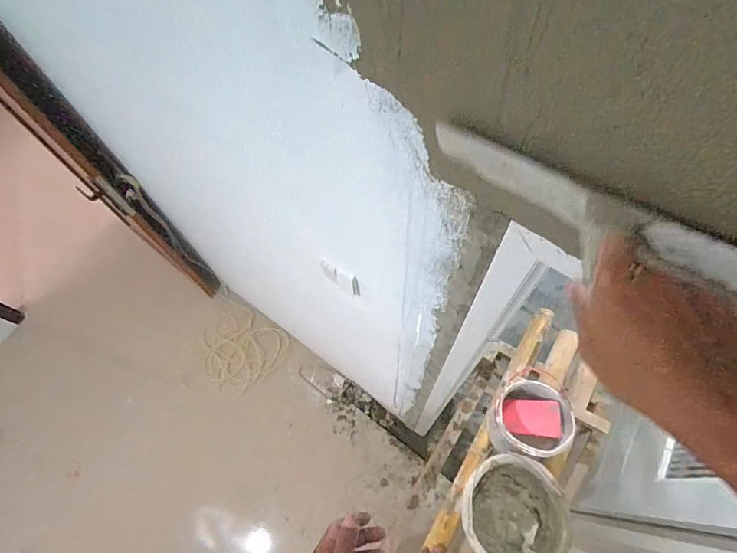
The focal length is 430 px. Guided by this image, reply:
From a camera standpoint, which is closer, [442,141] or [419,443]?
[442,141]

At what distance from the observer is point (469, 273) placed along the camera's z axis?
54.6cm

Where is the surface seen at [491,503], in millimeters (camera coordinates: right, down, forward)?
(301, 557, 1055)

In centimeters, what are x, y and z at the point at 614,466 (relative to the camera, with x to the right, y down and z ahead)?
(77.2, 59.9, 135.4)

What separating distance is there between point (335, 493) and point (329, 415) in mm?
354

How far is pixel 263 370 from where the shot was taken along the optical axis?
220.1 cm

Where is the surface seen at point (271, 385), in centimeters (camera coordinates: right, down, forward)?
(-49.1, 55.3, 217.9)

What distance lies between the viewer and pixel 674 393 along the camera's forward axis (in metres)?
0.244

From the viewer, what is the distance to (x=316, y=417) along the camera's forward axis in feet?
6.991

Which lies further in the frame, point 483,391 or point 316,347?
point 316,347

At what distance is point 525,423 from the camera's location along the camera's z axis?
1.108 m

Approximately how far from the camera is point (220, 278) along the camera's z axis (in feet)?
7.252

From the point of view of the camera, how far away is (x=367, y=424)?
2.105 metres

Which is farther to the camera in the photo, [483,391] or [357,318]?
[357,318]

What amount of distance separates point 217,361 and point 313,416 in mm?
562

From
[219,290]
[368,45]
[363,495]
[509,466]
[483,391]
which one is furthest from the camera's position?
[219,290]

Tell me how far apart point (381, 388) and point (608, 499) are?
108.1cm

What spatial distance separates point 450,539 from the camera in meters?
1.103

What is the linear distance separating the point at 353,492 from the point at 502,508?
115.5 cm

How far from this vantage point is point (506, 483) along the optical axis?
1060mm

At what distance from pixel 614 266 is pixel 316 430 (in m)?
2.022

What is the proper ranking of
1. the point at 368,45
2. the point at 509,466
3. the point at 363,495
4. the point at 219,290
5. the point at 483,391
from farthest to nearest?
the point at 219,290
the point at 363,495
the point at 483,391
the point at 509,466
the point at 368,45

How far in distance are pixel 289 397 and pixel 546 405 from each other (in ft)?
4.573
